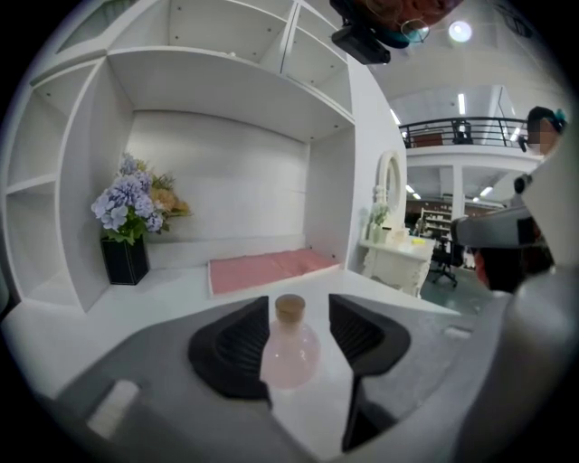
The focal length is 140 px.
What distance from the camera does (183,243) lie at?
1.154 ft

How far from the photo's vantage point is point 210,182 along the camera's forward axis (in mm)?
384

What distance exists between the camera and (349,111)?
1.168 ft

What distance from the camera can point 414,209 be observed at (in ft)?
16.605

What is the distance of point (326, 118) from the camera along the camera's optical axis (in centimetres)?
35.9

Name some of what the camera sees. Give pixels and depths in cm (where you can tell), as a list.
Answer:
- white worktop (173, 308)
- flat pink mat (270, 269): 39.7 cm
- cork stopper (289, 309)

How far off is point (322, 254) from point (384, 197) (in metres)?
0.858

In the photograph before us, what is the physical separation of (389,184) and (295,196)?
1.214 metres

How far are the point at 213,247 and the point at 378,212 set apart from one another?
3.139 feet

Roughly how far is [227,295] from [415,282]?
37.42 inches

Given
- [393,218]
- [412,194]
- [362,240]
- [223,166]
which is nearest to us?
[223,166]

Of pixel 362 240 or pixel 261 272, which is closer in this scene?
pixel 261 272

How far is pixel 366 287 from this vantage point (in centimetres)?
34.3

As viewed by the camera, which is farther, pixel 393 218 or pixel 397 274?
pixel 393 218

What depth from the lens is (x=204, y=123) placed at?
1.077 feet

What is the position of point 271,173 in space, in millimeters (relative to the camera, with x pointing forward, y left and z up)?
(500, 81, 227)

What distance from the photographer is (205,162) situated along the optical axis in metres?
0.363

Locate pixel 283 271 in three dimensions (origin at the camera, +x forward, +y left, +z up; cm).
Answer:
(39.0, 2.7, -11.7)
